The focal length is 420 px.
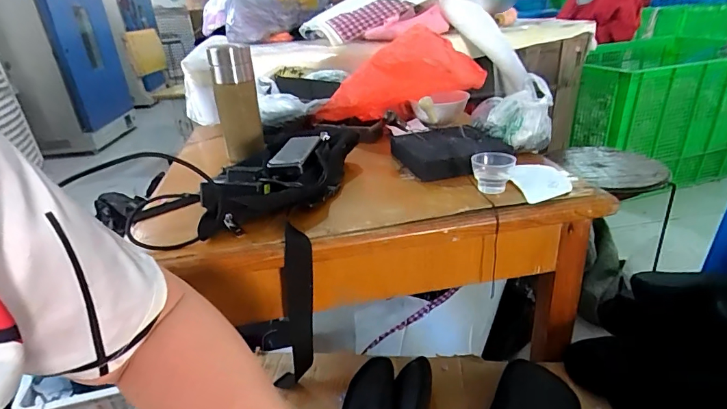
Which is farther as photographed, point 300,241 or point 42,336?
point 300,241

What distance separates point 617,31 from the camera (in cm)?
215.8

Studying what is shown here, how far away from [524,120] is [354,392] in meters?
0.469

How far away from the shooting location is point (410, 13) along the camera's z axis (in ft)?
3.406

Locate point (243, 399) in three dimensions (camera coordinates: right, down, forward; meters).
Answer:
(-0.081, 0.132, 0.285)

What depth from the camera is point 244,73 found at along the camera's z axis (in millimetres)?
687

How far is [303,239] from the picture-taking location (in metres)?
0.499

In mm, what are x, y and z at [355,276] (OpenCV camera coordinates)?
(-10, 89, 520)

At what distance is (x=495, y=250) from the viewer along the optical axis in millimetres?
542

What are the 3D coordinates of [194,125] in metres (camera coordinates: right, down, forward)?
(-0.415, -0.195, 1.038)

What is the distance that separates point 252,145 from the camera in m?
0.753

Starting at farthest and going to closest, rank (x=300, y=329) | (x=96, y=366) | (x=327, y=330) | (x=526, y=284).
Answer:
(x=327, y=330) → (x=526, y=284) → (x=300, y=329) → (x=96, y=366)

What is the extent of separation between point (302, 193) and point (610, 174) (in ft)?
2.446

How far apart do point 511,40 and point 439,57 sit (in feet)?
1.523

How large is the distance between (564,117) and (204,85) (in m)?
1.012

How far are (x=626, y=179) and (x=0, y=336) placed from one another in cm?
103.4

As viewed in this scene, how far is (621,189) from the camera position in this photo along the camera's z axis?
0.884 metres

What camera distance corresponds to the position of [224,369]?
0.299 m

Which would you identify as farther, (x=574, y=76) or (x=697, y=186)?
(x=697, y=186)

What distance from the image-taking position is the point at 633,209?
1.641 metres

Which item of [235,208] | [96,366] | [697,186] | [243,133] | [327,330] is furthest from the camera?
[697,186]

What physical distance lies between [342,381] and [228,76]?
516 millimetres

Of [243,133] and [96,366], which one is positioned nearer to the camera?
[96,366]
